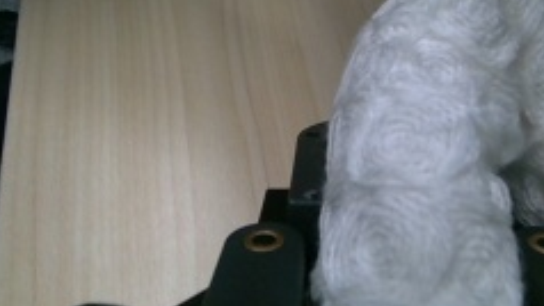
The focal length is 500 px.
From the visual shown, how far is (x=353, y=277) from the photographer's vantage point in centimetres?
6.1

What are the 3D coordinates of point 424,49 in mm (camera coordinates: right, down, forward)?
(23, -16, 71)

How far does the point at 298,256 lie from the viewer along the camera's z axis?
0.073m

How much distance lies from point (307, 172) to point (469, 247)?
0.119 ft

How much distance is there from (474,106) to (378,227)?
23 mm

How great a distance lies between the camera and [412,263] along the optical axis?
0.197 ft

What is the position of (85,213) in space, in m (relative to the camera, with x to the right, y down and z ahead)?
(-0.058, 0.019, 0.165)

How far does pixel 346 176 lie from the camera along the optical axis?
6.9 cm

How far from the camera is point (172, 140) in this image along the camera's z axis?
0.175m

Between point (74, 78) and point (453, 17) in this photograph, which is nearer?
point (453, 17)

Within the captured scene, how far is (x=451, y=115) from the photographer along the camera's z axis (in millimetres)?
67

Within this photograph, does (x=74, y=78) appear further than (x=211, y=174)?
Yes

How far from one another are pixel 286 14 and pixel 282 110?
4.6cm

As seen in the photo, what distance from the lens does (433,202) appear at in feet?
0.206

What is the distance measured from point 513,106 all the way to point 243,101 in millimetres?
119

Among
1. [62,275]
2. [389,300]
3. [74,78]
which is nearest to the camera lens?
[389,300]

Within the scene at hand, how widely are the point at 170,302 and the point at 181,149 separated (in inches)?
1.97

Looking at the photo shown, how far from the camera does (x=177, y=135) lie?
17.5 centimetres

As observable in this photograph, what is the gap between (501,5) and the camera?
0.238 feet

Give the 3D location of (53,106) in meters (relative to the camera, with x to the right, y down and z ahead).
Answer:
(-0.076, -0.017, 0.184)

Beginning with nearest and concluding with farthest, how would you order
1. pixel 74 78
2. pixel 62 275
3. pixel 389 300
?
pixel 389 300 → pixel 62 275 → pixel 74 78

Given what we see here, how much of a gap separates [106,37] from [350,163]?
6.12 inches

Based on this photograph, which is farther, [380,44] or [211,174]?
[211,174]
